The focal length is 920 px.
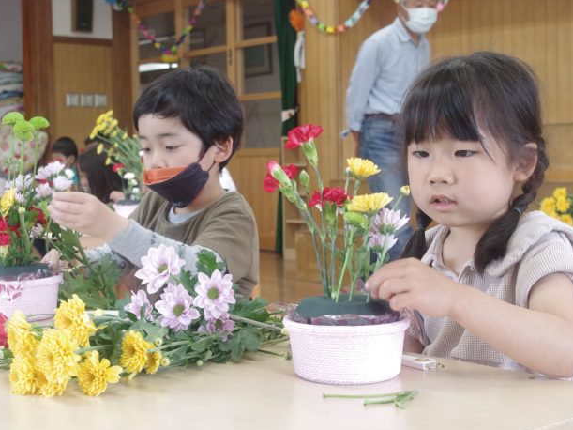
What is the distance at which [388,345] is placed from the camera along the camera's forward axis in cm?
104

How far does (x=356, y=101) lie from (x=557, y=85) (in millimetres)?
1874

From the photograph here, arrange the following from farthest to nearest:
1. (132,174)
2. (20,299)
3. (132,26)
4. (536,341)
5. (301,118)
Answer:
(132,26) → (301,118) → (132,174) → (20,299) → (536,341)

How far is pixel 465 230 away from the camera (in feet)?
4.62

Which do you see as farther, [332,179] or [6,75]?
[6,75]

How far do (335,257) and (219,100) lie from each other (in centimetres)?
97

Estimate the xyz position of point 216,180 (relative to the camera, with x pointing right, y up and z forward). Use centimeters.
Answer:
(-15, 7, 197)

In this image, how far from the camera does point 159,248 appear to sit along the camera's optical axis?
1.14m

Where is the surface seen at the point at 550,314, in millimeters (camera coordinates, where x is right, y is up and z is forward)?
(321, -121, 1126)

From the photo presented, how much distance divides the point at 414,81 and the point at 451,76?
3.3 inches

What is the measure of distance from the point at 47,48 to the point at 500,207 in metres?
8.31

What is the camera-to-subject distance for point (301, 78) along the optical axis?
726 cm

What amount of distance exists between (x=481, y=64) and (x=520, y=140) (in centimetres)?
12

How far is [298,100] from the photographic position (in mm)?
7427

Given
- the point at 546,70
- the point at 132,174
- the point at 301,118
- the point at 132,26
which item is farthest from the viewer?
the point at 132,26

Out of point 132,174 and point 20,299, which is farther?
point 132,174

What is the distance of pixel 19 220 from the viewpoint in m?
1.56

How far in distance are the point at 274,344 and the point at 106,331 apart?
0.28 meters

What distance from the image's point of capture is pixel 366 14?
695 centimetres

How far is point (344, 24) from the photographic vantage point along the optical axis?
6701mm

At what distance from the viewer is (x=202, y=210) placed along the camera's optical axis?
74.9 inches

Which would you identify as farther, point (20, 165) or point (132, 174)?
point (132, 174)

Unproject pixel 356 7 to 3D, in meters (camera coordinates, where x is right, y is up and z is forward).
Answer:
(0.53, 1.56, 6.89)
